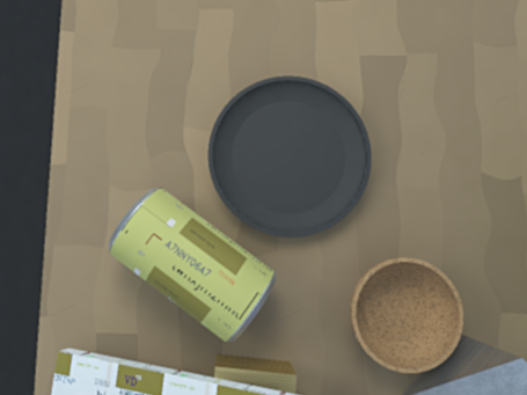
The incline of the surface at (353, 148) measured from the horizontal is 19 deg.
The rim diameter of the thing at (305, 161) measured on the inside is 13.5 cm.
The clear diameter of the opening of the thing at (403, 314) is 8.2 cm.
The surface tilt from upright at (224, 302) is 77 deg.
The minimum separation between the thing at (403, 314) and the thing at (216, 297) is 6.4 cm.
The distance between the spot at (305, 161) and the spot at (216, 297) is 14.8 cm.
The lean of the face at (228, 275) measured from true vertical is 70 deg.
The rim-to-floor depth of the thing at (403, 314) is 3.0 cm.
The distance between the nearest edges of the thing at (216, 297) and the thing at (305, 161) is 2.2 cm.
